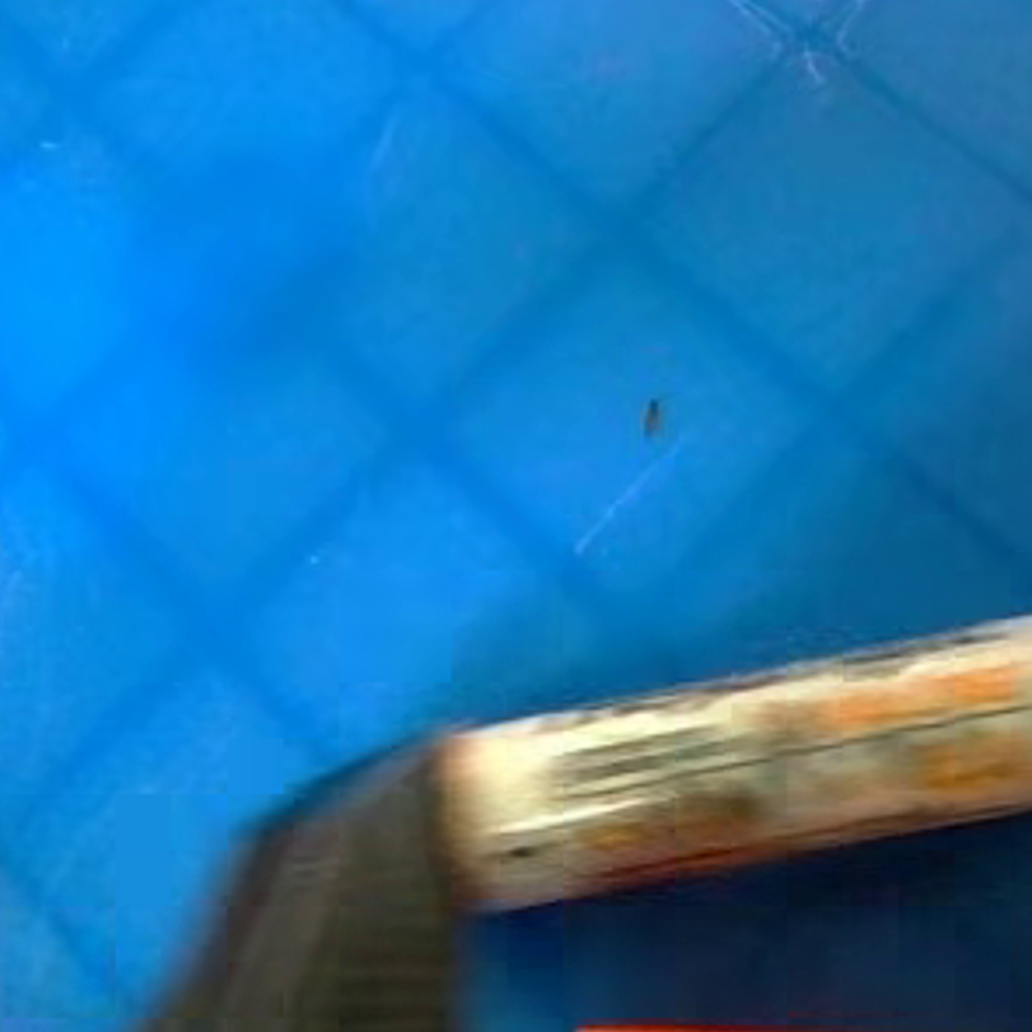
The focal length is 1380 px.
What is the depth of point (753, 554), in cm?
12.0
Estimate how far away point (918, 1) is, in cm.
13.1
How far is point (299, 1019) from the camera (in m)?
0.071
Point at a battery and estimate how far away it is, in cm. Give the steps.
Position in the image: (785, 760)
Edges: (769, 671), (806, 853)
Size in the image = √((806 - 769)² + (853 - 671)²) = 186 px
Real size ≈ 1.4 cm
Depth = focal length × real size / size in the image = 1380 × 1.4 / 186 = 10.4 cm
